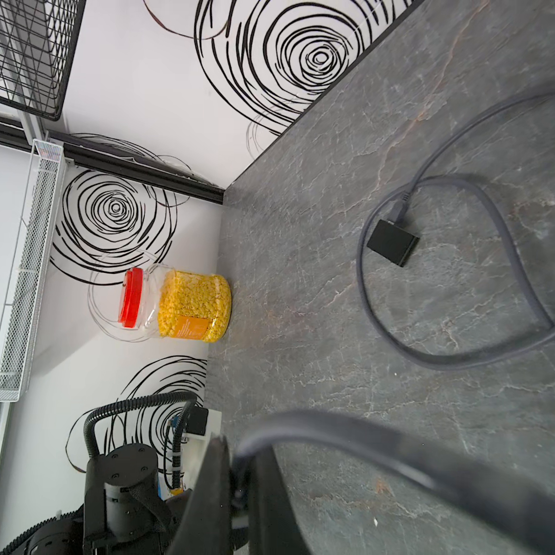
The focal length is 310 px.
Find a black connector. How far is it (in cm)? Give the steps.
Pixel: (391, 241)
Opposite edges: (372, 231), (410, 252)
Span in pixels = √((410 − 372)² + (252 − 231)²) = 43 px
Physical span ≈ 4.0 cm
Distance = focal length × physical span / span in pixels = 310 × 4.0 / 43 = 28.8 cm
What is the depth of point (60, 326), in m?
0.658
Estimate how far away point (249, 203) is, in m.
0.623
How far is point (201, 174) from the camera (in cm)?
78.5
